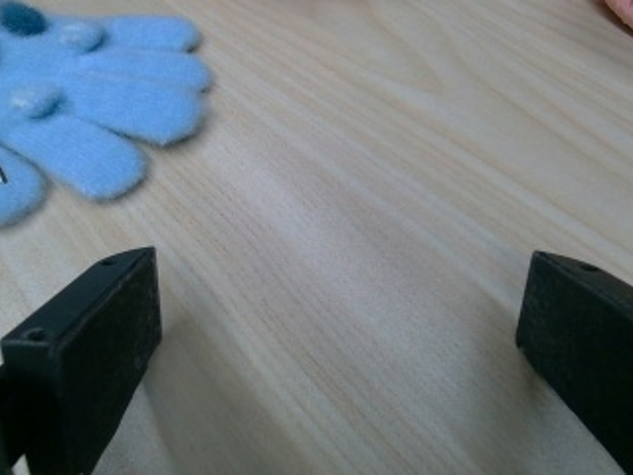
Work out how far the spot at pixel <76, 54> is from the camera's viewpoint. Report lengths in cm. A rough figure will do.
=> 14 cm
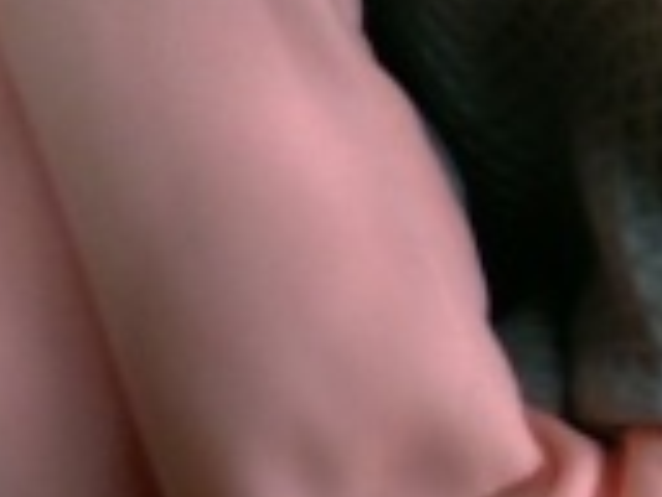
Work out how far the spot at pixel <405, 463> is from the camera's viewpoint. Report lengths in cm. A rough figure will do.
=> 6 cm
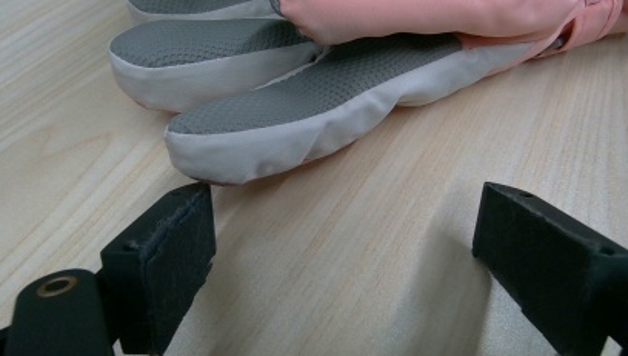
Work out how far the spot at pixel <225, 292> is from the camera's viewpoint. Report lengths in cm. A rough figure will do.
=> 10 cm
